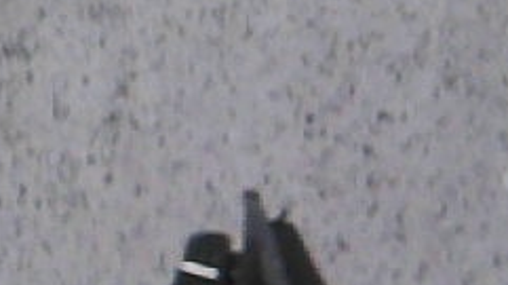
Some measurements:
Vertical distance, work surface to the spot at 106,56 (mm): 0
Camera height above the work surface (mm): 140
